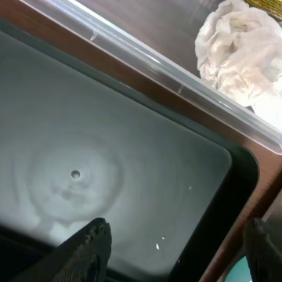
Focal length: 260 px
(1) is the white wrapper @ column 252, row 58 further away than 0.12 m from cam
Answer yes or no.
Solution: yes
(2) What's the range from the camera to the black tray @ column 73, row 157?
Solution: The black tray @ column 73, row 157 sits about 0.238 m away.
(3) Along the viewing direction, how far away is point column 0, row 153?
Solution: 0.240 m or so.
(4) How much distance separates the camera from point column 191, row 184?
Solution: I'd estimate 0.236 m.
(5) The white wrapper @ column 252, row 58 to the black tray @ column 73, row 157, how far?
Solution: Looks like 0.169 m.
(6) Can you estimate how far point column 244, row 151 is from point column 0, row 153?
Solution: Roughly 0.211 m in a straight line.
